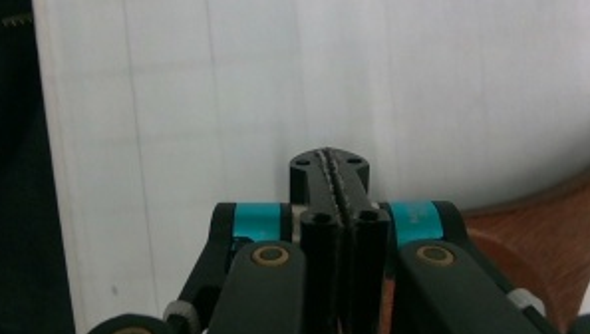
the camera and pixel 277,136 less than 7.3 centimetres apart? no
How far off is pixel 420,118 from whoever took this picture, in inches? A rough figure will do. 4 inches
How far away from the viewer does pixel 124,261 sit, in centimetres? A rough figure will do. 12 centimetres
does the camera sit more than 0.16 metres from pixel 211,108 no
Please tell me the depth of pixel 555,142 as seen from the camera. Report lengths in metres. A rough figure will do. 0.11 metres
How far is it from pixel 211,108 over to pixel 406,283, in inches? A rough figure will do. 3 inches
